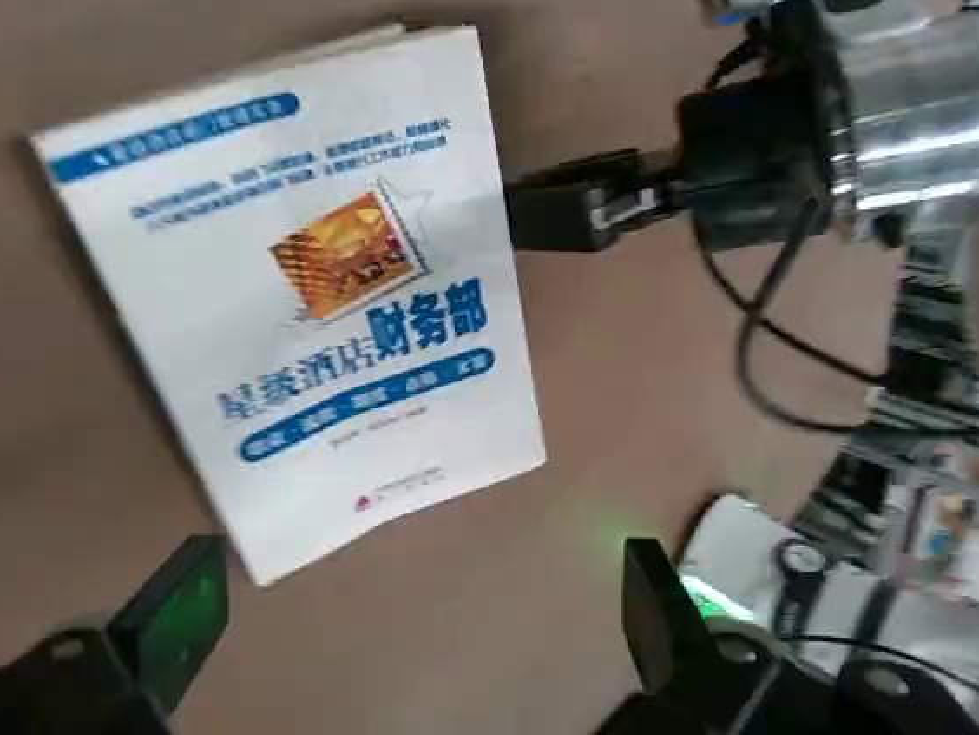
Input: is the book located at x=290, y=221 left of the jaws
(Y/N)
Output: Y
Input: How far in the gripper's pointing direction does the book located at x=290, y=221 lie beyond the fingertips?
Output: About 12.9 cm
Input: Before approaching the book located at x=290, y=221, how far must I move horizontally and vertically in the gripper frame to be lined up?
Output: Left by 6.5 cm / up by 7.8 cm
